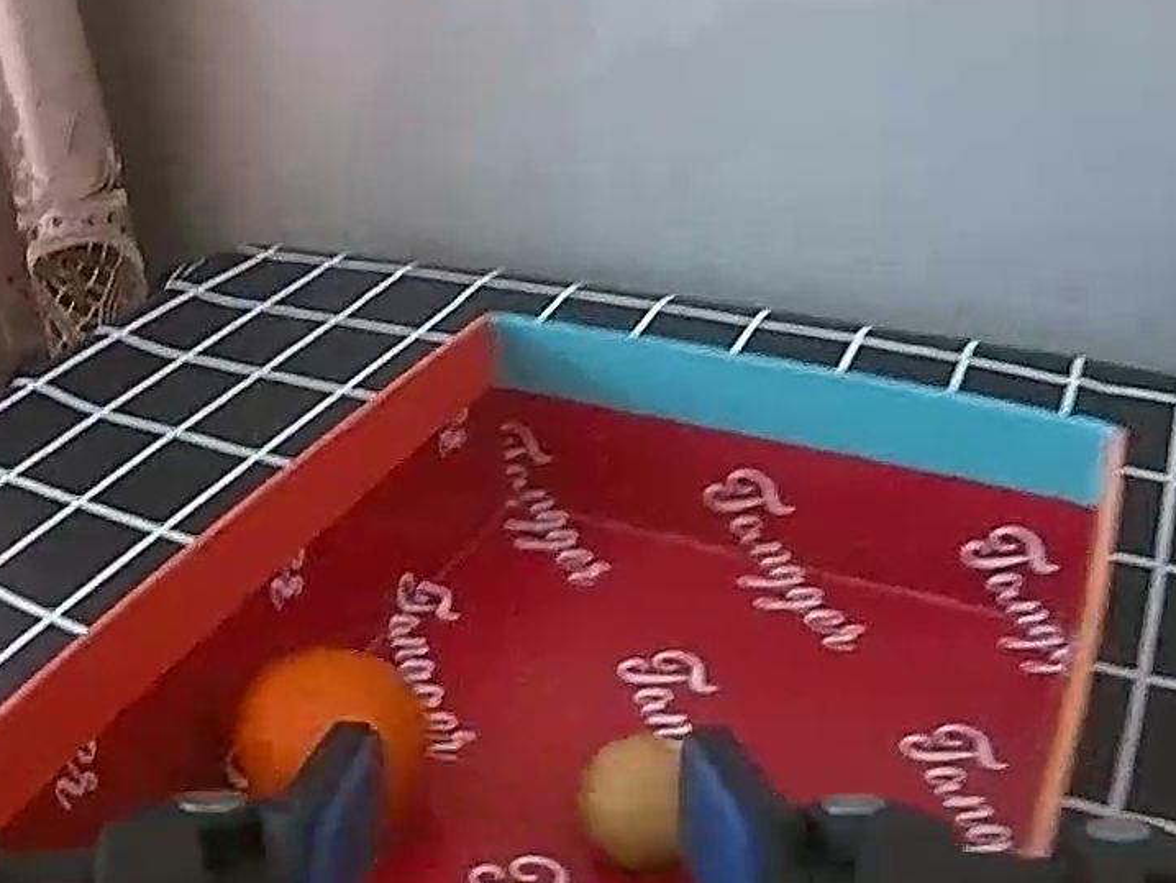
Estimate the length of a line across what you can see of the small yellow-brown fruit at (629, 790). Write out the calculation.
Physical size ≈ 2.6 cm
Endpoints: (629, 737), (629, 870)
Apparent size = 870 - 737 = 133 px
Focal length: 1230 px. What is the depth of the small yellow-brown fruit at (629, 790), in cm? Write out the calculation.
Distance = focal length × physical size / apparent size = 1230 × 2.6 / 133 = 24.0 cm
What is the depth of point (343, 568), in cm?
28.6
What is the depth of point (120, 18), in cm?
58.2
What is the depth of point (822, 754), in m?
0.255
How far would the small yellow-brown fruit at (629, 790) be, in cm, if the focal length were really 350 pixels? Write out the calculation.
Distance = focal length × physical size / apparent size = 350 × 2.6 / 133 = 6.8 cm
